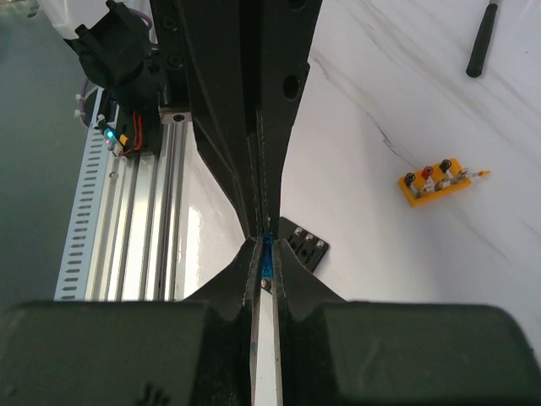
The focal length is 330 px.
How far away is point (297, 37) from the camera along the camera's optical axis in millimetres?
128

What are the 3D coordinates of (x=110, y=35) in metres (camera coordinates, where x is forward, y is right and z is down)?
(0.380, -0.188, -0.196)

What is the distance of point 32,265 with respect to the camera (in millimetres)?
428

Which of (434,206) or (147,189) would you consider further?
(147,189)

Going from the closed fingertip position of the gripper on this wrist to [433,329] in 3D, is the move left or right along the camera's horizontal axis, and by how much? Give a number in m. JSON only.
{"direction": "right", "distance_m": 0.021}

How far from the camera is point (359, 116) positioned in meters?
0.462

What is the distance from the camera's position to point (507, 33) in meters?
0.489

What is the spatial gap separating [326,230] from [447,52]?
1.094 ft

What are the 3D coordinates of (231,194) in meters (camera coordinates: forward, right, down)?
(0.178, -0.022, -0.005)

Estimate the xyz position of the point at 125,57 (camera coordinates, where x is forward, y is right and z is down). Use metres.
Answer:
(0.399, -0.179, -0.179)

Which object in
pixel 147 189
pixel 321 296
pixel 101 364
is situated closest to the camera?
pixel 101 364

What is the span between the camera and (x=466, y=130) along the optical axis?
434 mm

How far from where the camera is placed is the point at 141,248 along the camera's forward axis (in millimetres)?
421

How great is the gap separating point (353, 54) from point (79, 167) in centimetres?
44.5

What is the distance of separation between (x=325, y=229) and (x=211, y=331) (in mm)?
372

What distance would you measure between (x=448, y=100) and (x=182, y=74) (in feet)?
1.348

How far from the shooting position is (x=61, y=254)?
16.91 inches

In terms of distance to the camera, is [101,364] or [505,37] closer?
[101,364]

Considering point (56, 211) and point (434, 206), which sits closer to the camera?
point (434, 206)

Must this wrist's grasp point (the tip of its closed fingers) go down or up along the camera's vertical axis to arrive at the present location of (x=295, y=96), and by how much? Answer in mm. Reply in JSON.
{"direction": "up", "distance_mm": 64}

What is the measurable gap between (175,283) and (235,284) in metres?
0.334

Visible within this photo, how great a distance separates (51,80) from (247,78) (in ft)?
1.924

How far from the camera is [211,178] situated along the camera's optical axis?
45.0cm

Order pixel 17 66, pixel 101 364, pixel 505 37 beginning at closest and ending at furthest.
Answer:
pixel 101 364 < pixel 505 37 < pixel 17 66

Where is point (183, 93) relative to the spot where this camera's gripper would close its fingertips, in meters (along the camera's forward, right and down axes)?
(0.036, -0.045, -0.080)

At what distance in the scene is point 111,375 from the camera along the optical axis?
0.029 m

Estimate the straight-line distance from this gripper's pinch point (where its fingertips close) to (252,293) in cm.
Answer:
6.3
